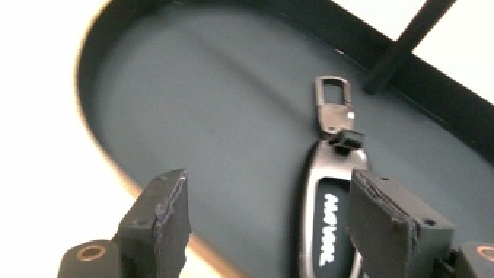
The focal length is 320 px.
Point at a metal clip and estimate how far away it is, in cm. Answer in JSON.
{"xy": [335, 114], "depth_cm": 19.3}
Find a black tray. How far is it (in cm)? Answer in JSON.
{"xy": [200, 69], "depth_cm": 20.3}
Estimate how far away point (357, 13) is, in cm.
22.6
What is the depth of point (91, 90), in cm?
18.9
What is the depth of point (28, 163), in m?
0.179
